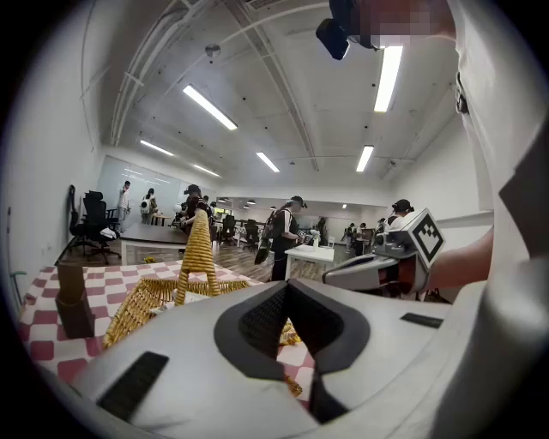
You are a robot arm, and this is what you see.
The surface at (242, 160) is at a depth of 5.17 m.
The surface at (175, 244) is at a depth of 1.07 m.
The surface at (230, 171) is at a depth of 5.83 m.
